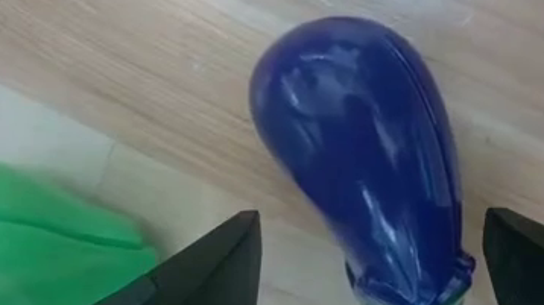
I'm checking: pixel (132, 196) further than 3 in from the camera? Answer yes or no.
yes
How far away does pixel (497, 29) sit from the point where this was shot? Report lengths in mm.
approximately 106 mm
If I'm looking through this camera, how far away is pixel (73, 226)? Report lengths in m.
approximately 0.108 m
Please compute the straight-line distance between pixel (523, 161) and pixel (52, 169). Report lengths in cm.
approximately 11.6 cm
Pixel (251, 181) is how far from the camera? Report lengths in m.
approximately 0.122 m
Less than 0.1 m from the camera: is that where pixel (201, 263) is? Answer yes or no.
yes
